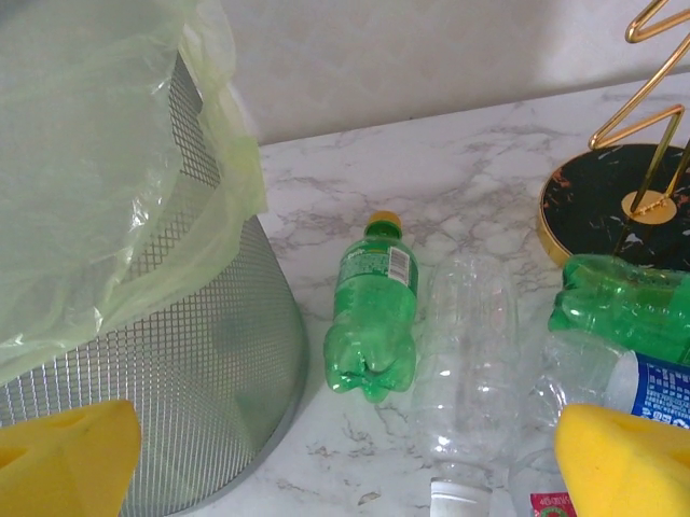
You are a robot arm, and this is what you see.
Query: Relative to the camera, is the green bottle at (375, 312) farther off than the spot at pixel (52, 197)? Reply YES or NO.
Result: YES
